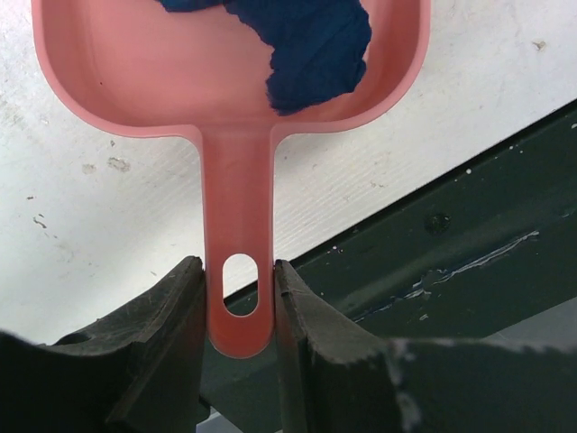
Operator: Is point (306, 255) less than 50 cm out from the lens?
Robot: yes
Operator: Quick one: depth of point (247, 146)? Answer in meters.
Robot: 0.134 m
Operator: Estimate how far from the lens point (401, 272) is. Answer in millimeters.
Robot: 259 mm
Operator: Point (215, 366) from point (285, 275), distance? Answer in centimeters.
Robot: 19.4 cm
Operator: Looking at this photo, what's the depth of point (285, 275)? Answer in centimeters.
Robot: 11.9 cm
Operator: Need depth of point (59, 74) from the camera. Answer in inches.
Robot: 5.1 in
